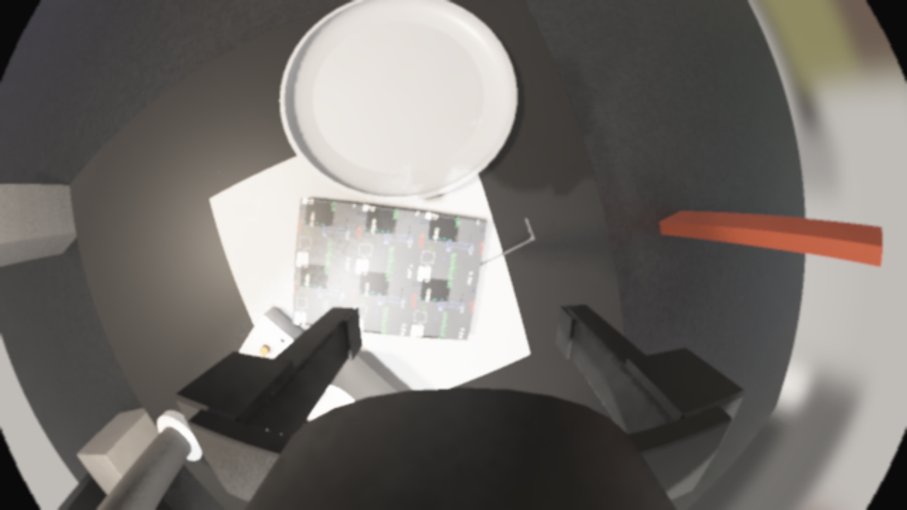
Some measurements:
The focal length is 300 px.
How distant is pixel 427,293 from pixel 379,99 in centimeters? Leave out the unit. 21.7
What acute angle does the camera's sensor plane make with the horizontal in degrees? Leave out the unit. 13
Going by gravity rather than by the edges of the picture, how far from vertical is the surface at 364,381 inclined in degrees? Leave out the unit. 0
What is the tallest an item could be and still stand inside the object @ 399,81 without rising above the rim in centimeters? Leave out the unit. 2.2
